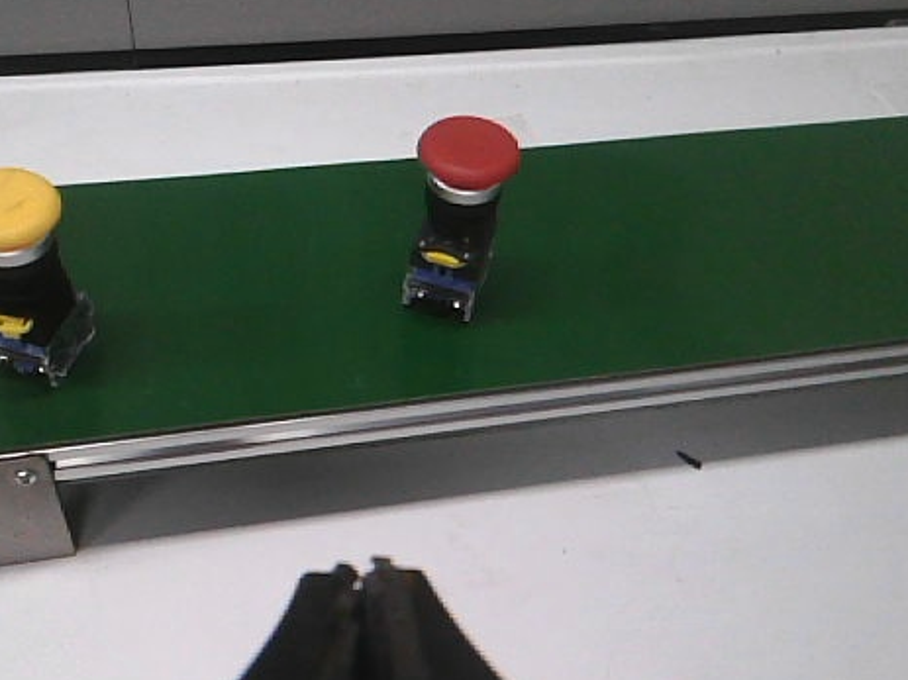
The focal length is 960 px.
| the reddish button at [469, 153] grasp width | 1.4 inches |
| depth of the reddish button at [469, 153] | 13.6 inches |
